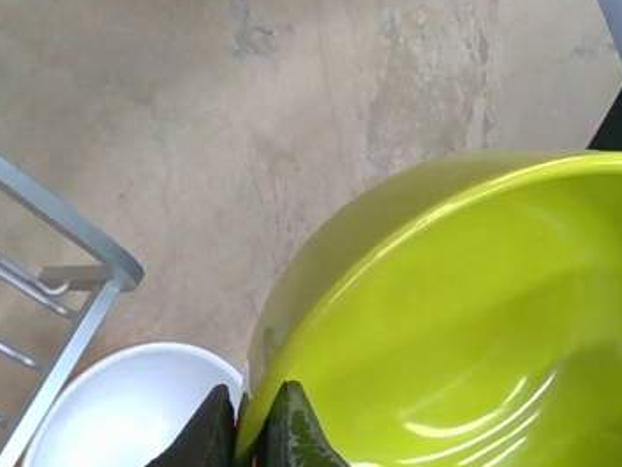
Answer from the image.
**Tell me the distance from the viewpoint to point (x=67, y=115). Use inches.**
Point (x=67, y=115) sits about 13.6 inches away.

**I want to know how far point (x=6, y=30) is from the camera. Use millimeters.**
331 millimeters.

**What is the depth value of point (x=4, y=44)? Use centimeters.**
It's roughly 33.0 centimeters from the lens.

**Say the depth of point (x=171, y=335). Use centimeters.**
Point (x=171, y=335) sits about 37.2 centimeters away.

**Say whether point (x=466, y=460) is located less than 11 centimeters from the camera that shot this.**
no

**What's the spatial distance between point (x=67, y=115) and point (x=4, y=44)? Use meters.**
I'd say 0.039 meters.

